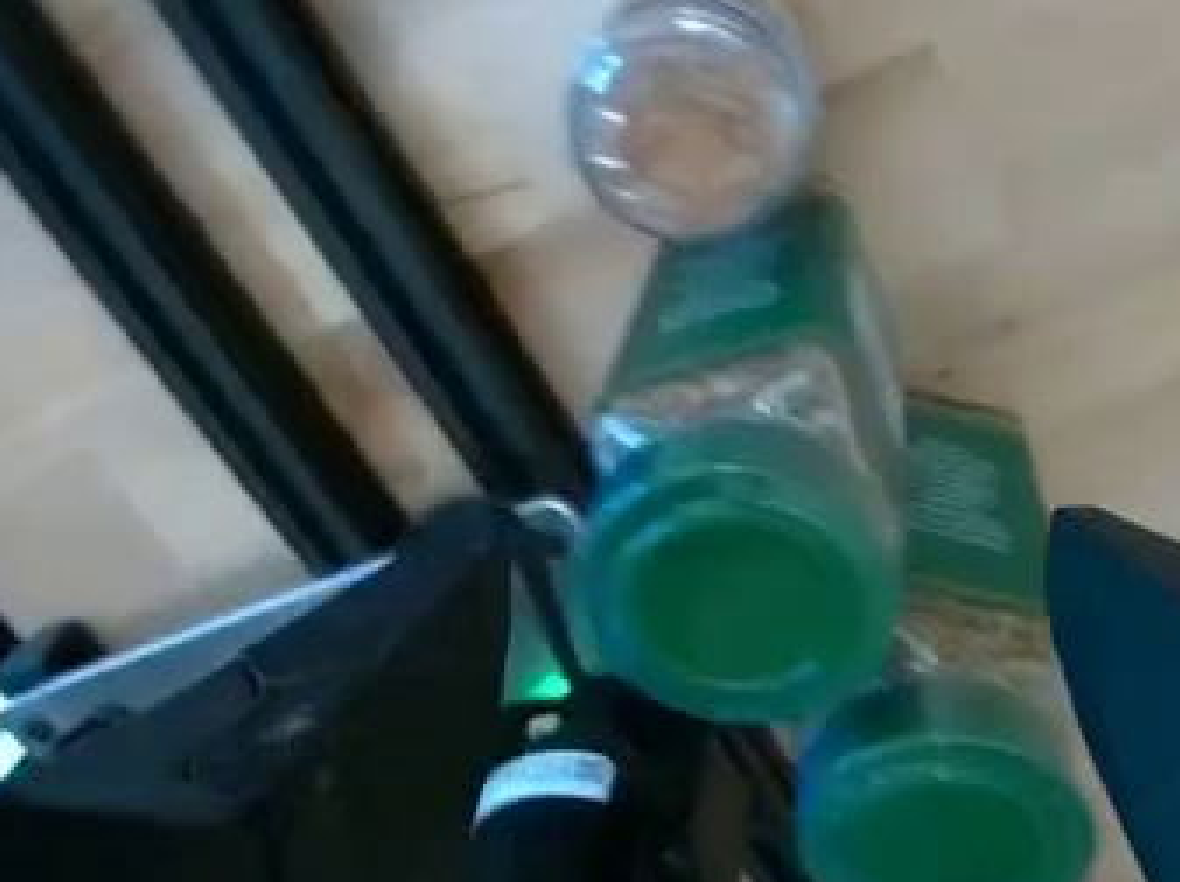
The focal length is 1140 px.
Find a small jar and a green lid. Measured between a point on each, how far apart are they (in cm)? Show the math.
Small jar: pixel (695, 103), depth ≈ 18.0 cm
Green lid: pixel (943, 806), depth ≈ 16.4 cm
Difference across the image ≈ 11.2 cm
Depth difference = 18.0 − 16.4 = 1.6 cm
Distance = √(difference across the image² + depth difference²) = √(11.2² + 1.6²) = 11.3 cm
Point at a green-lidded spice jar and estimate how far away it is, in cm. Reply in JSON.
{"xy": [740, 579], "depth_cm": 15.1}
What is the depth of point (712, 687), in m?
0.158
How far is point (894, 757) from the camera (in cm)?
16.4
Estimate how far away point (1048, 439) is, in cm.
25.5
